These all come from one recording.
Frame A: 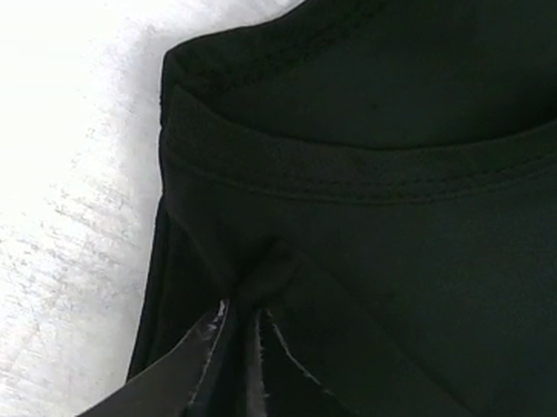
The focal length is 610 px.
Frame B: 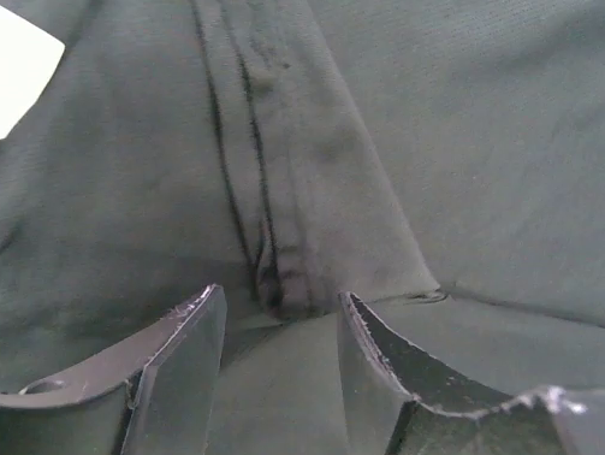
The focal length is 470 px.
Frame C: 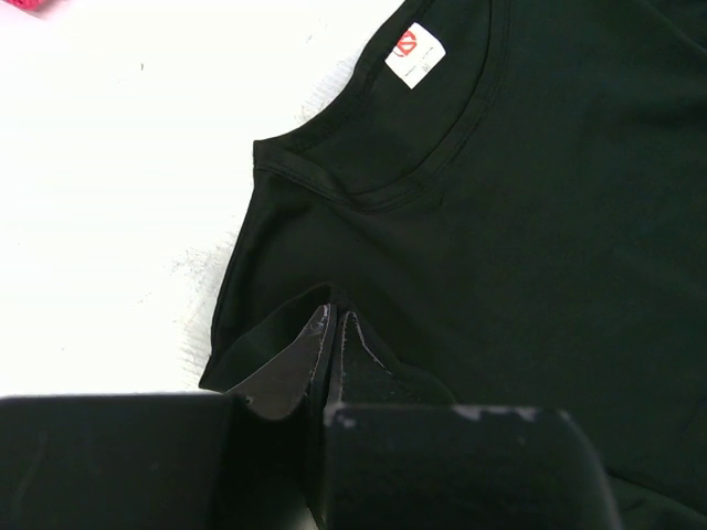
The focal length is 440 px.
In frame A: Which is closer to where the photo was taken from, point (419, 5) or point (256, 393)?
point (256, 393)

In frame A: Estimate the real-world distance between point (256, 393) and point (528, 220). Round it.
10cm

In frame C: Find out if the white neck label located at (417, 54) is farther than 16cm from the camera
yes

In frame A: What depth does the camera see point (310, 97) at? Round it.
14cm

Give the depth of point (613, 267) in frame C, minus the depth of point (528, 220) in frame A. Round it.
13cm

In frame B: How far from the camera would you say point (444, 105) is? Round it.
18cm

